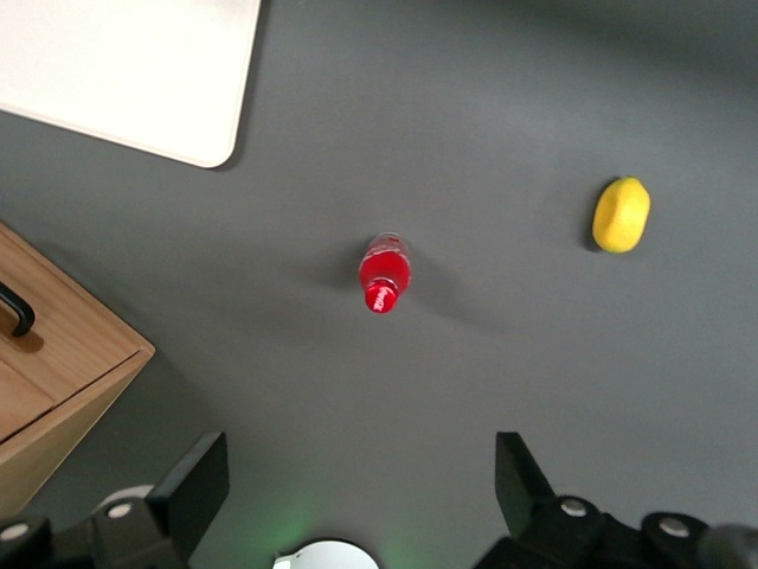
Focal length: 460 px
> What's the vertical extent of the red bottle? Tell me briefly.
It stands 191 mm high.
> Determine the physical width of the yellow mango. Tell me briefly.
Maybe 56 mm.
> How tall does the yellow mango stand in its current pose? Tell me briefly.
It's 47 mm tall.
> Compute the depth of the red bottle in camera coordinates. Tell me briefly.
Depth: 425 mm.
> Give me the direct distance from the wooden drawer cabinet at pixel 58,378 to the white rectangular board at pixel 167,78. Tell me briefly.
They're about 354 mm apart.
